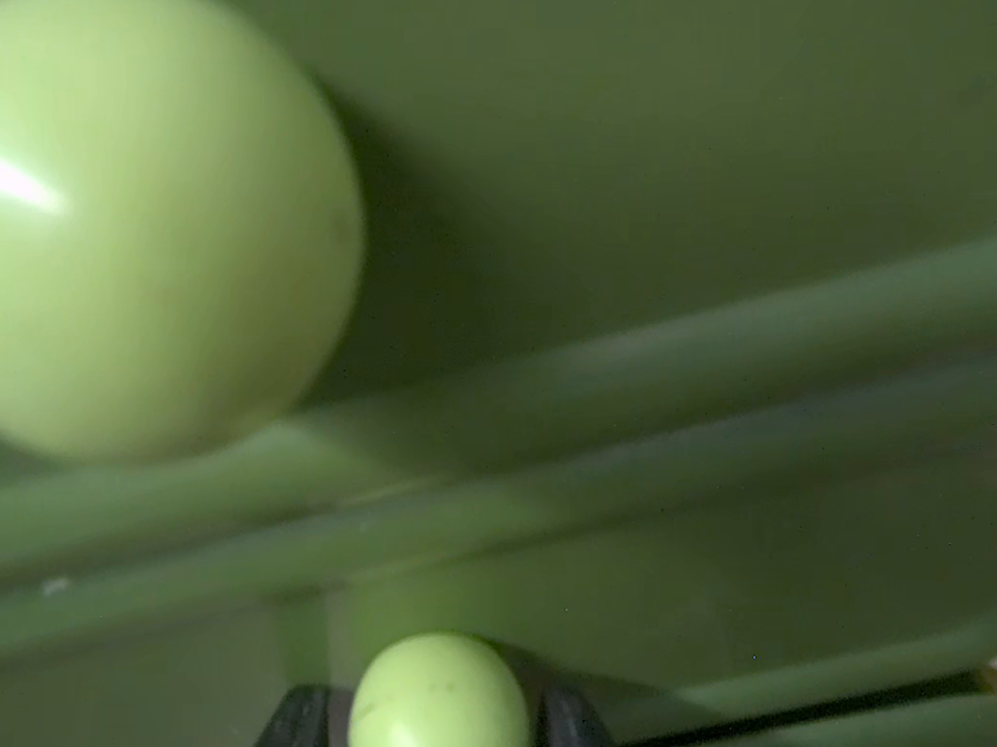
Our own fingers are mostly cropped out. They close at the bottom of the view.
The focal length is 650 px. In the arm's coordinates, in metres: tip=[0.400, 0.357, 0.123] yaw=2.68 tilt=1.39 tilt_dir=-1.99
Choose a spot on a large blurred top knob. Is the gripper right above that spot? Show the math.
Large blurred top knob: pixel (111, 211)
Where the gripper would land: (432, 720)
Error right in the picture ≈ -0.002 m
Error up in the picture ≈ -0.012 m (measured parallel to the ground, though from here the point appears above the landing spot)
Picture right, in the arm's axes = (cos(yaw), sin(yaw)) = (cos(2.68), sin(2.68)) = (-0.895, 0.445)
Picture up, in the arm's axes = (-sin(yaw), cos(yaw)) = (-0.445, -0.895)
Move = error right × picture right + error up × picture up = -0.002 × (-0.895, 0.445) + (-0.012) × (-0.445, -0.895) = (0.007, 0.010) m
New position = tip + move = (0.400, 0.357) + (0.007, 0.010) = (0.407, 0.367) m
Length of the move = √(0.007² + 0.010²) = 0.012 m
Lined up (within 0.02 m)? 0.012 < 0.02, so yes
